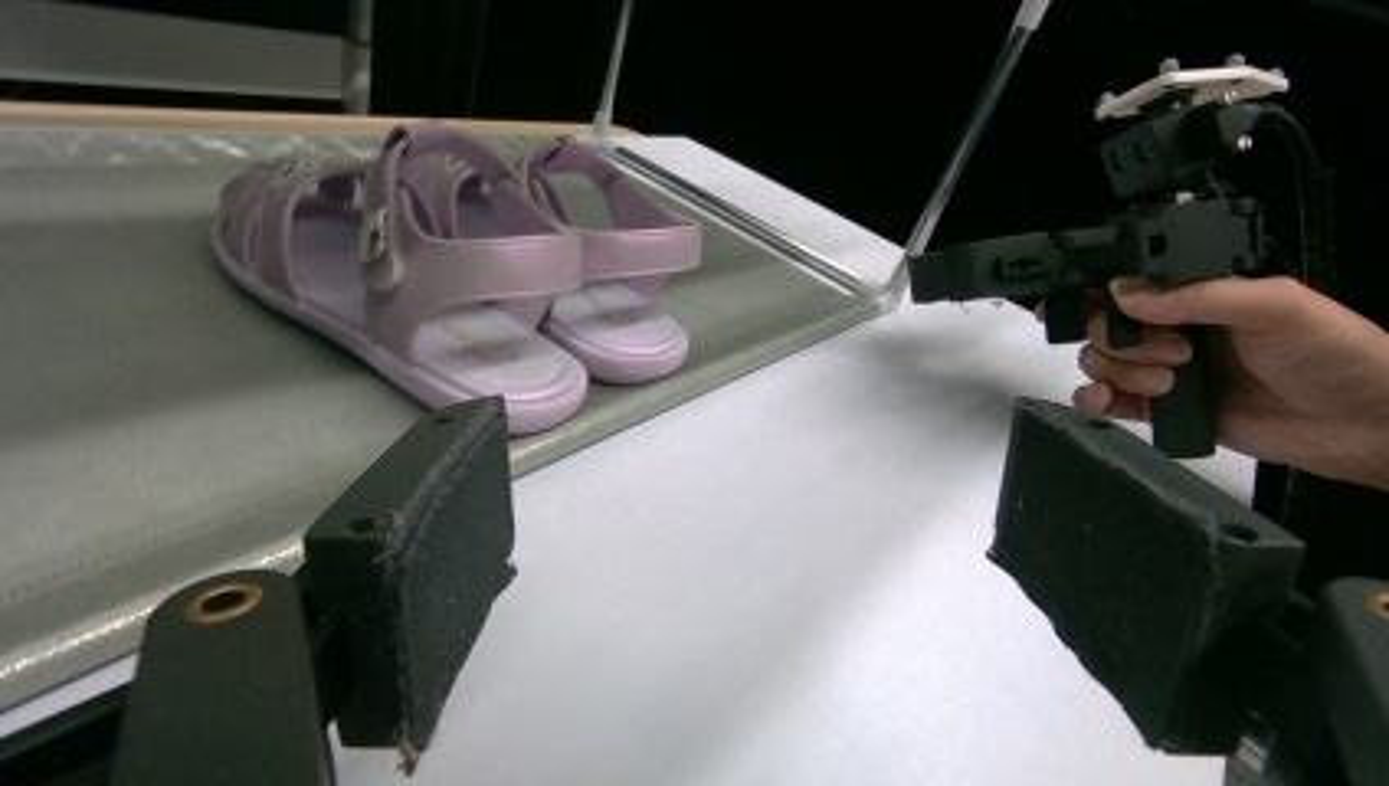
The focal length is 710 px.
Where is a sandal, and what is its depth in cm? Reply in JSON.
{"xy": [430, 302], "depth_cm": 20.6}
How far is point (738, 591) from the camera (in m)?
0.211
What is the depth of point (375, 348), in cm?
22.5
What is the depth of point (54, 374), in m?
0.197
